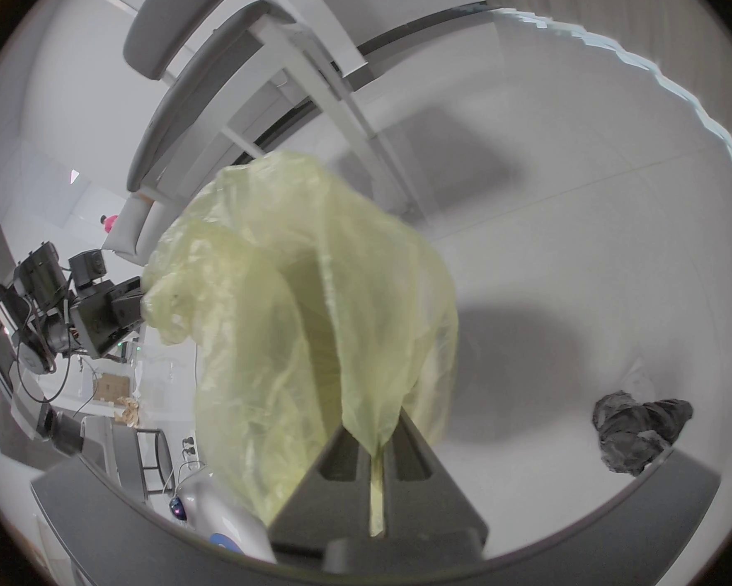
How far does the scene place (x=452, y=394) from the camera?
11.98 inches

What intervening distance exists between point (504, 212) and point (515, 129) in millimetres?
259

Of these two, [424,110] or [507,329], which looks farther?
[424,110]

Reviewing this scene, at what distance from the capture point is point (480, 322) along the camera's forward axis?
1.028 ft

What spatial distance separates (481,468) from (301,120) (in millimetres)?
1599

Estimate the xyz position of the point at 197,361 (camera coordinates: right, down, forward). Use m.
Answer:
(-0.749, 0.307, 0.787)

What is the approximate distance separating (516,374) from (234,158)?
1569 millimetres

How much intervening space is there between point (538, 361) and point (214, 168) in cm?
166.9

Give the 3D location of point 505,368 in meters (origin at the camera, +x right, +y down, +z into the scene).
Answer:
(0.207, 0.113, 0.275)

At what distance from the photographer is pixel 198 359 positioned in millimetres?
785

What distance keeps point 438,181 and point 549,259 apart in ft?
0.922

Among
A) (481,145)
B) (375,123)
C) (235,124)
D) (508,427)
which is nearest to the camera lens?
(508,427)

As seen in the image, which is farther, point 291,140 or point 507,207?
point 291,140

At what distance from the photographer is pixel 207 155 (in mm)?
951

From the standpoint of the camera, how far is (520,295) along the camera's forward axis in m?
0.290

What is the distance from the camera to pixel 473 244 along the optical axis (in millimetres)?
351

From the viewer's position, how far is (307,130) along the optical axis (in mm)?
911

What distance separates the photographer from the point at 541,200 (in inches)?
11.81

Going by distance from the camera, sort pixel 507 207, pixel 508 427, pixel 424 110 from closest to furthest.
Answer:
pixel 508 427 < pixel 507 207 < pixel 424 110

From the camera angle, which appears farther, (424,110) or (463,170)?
(424,110)

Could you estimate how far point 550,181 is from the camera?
11.65 inches

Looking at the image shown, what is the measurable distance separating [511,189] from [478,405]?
0.391 metres

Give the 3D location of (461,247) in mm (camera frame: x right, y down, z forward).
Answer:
(171, -81, 362)
